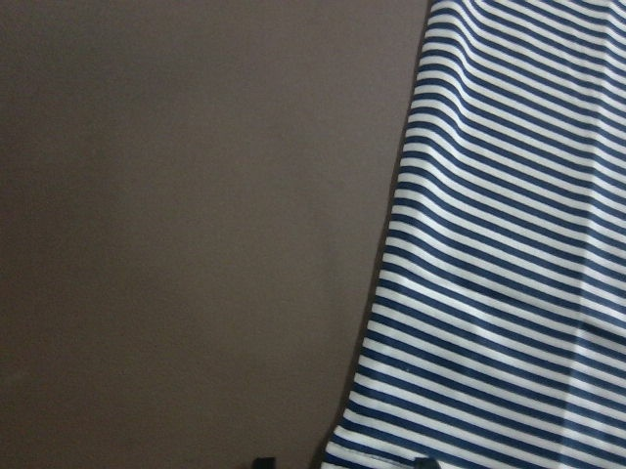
Operator: From the camera, how far is the spot at <19, 370>? Report lengths in centimetres. Digits only.
Robot: 14.6
Operator: Give me the range from the camera to the spot at <563, 358>. Report lengths in centimetres. Digits only.
Robot: 17.3
Operator: Let me know the depth of the spot at <132, 362>. Report lengths in centimetres. Digits only.
Robot: 15.1
Operator: What distance is there between the spot at <189, 248> and the spot at <27, 397>? Report lengths in centimetres. Digits only.
Robot: 6.9
Operator: How far does the spot at <563, 358> sit from the spot at <71, 58>? Report lengths in centimetres. Digits only.
Robot: 21.6
Operator: The spot at <132, 362> from the spot at <19, 370>, distance? Report lengths in centimetres. Digits only.
Robot: 3.5
Operator: what is distance of the spot at <27, 397> to the camera
Report lengths in centimetres. Digits only.
Robot: 14.5
Operator: For this image, determine the depth of the spot at <189, 248>. Report lengths in centimetres. Digits only.
Robot: 16.0
